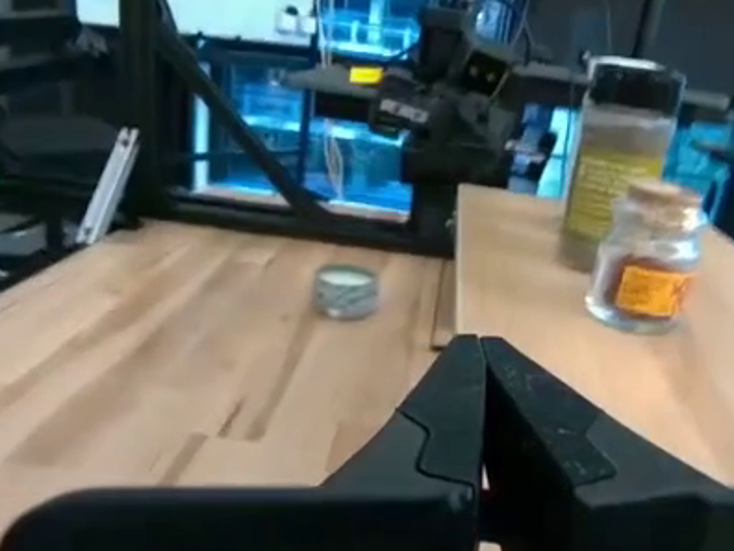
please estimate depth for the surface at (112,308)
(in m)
0.473 metres
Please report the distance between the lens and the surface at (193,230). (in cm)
63.9 centimetres
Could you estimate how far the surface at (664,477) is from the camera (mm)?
57 millimetres
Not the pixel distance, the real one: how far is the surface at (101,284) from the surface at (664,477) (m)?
0.515 metres
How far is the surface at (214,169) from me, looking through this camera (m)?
0.801 metres
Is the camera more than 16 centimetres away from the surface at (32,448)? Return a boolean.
true
